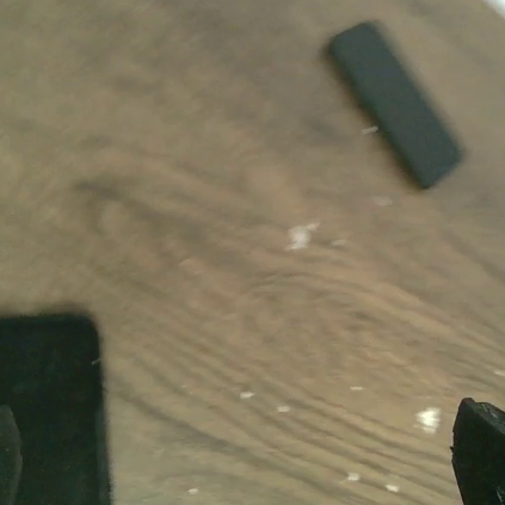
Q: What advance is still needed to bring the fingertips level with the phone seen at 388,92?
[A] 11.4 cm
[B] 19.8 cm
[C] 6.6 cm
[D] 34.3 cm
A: D
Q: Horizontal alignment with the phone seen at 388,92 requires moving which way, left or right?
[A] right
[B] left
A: A
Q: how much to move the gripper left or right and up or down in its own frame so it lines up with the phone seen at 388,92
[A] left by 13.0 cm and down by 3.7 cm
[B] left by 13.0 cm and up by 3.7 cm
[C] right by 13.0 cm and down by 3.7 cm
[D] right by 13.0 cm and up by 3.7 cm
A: D
